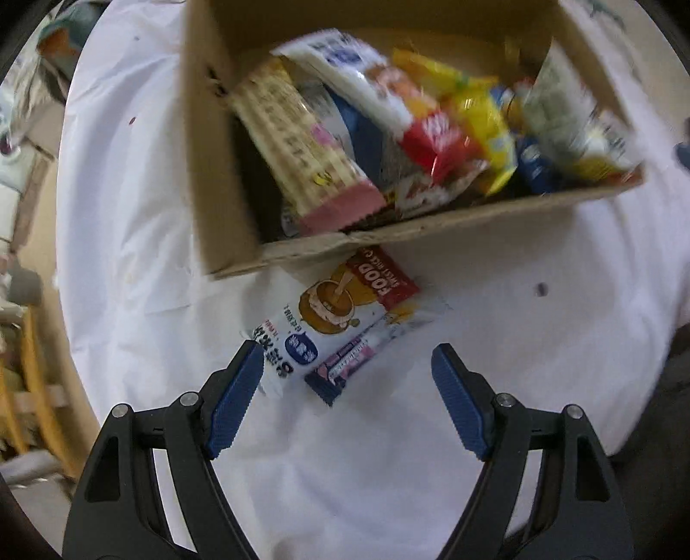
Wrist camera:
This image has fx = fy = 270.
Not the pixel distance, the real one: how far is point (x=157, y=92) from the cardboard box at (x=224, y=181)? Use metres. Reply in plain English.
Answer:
The straight-line distance between point (x=157, y=92) and the cardboard box at (x=224, y=181) is 0.239 m.
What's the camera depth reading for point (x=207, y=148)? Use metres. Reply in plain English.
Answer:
The camera sees point (x=207, y=148) at a depth of 0.076 m.
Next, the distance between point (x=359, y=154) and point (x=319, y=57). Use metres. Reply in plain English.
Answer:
Point (x=359, y=154) and point (x=319, y=57) are 0.050 m apart.
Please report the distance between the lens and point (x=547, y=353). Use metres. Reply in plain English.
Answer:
Looking through the camera, point (x=547, y=353) is about 0.144 m away.
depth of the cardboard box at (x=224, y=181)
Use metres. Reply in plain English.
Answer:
The z-distance from the camera to the cardboard box at (x=224, y=181) is 0.088 m.
